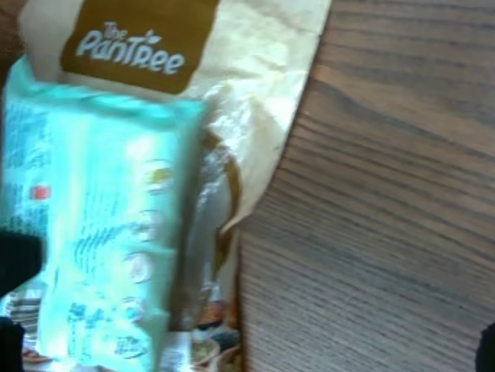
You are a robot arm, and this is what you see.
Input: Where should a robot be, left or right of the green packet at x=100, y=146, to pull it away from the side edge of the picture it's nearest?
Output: right
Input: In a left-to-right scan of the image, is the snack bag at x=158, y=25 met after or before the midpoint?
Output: before
